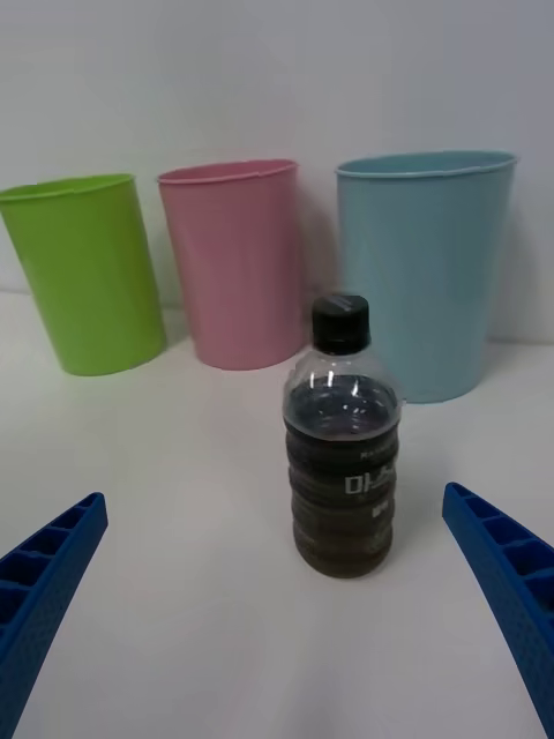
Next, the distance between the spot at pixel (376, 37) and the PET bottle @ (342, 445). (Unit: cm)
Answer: 45.0
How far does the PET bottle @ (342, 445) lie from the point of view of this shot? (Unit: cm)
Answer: 23.8
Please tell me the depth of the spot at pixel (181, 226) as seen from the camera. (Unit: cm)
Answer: 48.4
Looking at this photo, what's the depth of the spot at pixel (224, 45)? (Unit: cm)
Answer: 52.5
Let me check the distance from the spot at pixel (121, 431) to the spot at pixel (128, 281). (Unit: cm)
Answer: 19.1
